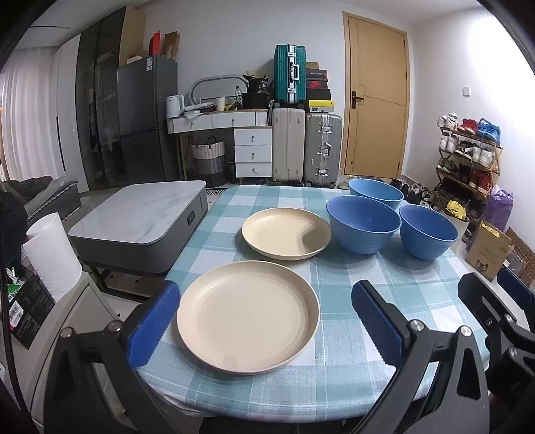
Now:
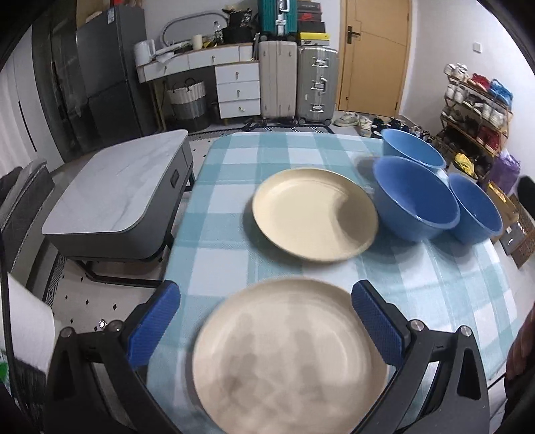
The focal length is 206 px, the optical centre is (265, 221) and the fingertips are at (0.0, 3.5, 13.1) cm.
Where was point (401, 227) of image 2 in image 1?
[350, 242]
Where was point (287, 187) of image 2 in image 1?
[269, 218]
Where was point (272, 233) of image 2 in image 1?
[253, 242]
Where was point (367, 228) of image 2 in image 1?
[322, 243]
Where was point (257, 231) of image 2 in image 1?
[244, 242]
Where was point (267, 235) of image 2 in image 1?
[249, 243]
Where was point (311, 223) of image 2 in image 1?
[281, 240]
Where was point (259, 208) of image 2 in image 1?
[247, 229]
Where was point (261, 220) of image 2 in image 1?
[246, 236]
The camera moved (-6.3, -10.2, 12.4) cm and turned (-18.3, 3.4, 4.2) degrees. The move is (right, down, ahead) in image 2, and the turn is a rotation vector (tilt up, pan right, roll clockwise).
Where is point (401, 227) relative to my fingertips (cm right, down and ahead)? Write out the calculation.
In image 1: (350, 242)
Lens distortion: too large to triangulate
Depth ≈ 23.7 cm
Right of the camera ≈ 18.7 cm
Down from the camera ≈ 0.8 cm
From the fingertips = (right, down, depth) - fingertips = (18.7, 0.8, 23.7) - (0.0, 3.5, 13.1) = (18.7, -2.7, 10.6) cm
Between the fingers? no
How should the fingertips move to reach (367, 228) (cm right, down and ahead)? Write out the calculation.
In image 1: (322, 243)
Lens distortion: too large to triangulate
Depth ≈ 28.4 cm
Right of the camera ≈ 15.5 cm
Down from the camera ≈ 1.1 cm
From the fingertips = (right, down, depth) - fingertips = (15.5, 1.1, 28.4) - (0.0, 3.5, 13.1) = (15.5, -2.4, 15.3) cm
Between the fingers? no
